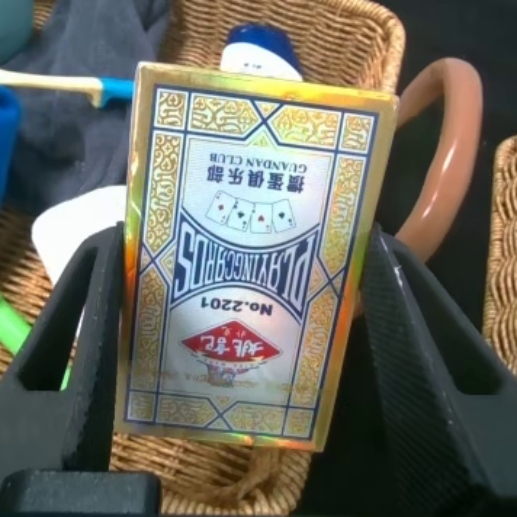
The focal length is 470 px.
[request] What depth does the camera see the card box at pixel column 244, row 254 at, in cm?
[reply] 12.3 centimeters
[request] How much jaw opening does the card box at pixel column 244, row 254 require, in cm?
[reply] 6.3 centimeters
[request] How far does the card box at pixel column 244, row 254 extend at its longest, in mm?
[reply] 100 millimeters
